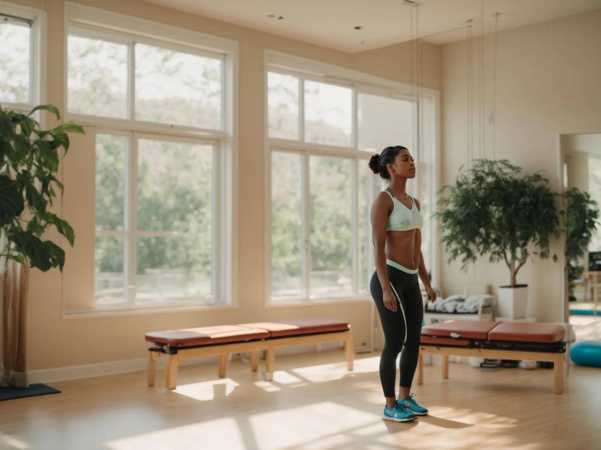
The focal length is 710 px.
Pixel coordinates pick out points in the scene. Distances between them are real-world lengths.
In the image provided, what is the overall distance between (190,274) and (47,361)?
155 centimetres

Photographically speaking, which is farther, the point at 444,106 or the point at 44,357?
the point at 444,106

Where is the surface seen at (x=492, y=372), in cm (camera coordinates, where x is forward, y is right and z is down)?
(598, 158, 123)

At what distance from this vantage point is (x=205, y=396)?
193 inches

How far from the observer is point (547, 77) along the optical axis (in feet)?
24.7

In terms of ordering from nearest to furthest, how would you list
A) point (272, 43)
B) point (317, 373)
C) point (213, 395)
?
point (213, 395) → point (317, 373) → point (272, 43)

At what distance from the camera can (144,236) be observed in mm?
6137

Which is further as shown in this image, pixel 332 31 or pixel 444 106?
pixel 444 106

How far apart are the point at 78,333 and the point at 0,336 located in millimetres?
605

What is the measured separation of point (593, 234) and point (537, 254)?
566mm

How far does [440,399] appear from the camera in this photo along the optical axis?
15.8 ft

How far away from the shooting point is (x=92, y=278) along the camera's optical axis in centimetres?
576

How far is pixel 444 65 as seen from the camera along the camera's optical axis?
844cm

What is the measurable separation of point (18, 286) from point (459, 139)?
5225 mm

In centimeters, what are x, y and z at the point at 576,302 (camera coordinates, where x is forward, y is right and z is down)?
(703, 267, 75)

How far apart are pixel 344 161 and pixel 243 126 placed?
4.73 ft

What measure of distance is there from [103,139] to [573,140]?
459 centimetres

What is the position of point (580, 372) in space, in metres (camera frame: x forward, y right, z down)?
(5.97, 2.29, 1.22)

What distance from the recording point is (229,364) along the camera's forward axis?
626 cm

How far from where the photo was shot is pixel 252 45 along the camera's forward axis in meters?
6.77

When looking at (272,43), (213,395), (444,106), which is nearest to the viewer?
(213,395)

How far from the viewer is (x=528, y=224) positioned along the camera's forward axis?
704 centimetres

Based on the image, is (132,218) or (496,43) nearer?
(132,218)
